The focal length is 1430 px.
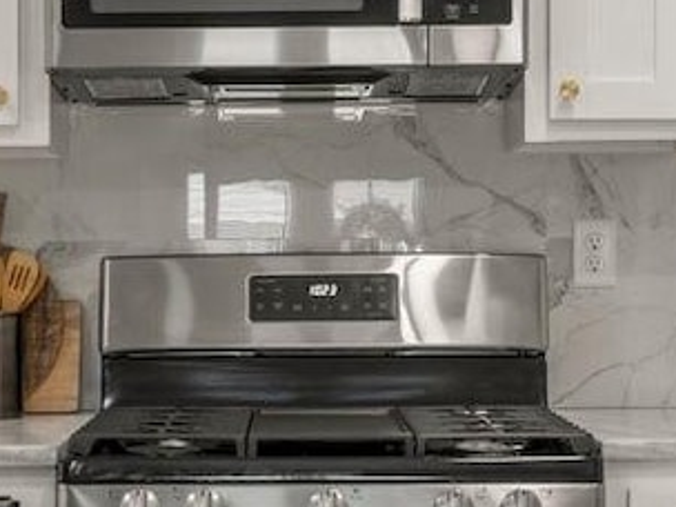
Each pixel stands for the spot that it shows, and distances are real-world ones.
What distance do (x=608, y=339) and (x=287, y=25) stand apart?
0.91 metres

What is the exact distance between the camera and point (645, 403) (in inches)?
108

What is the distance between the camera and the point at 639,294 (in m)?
2.75

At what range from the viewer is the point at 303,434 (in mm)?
2187

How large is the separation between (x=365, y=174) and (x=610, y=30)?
0.59m

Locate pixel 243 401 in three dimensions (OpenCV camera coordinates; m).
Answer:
(-0.17, 0.26, 2.58)

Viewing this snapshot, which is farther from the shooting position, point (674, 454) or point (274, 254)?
point (274, 254)

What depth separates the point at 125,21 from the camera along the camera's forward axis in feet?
7.47

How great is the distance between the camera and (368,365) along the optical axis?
2.59m

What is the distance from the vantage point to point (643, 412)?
2665 mm

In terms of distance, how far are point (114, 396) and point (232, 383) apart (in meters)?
0.21

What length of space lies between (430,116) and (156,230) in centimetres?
56

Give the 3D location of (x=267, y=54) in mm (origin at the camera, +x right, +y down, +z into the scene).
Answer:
(-112, -319, 2286)

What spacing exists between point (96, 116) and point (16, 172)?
0.61 ft

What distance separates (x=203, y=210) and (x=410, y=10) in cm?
64

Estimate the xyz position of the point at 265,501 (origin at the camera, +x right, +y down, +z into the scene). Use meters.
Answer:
(-0.10, 0.35, 2.05)

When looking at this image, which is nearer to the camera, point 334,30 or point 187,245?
point 334,30

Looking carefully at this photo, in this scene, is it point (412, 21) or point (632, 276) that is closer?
point (412, 21)

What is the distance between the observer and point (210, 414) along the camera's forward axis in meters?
2.42

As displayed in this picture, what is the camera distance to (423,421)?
2341 mm

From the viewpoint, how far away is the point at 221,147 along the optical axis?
272 cm
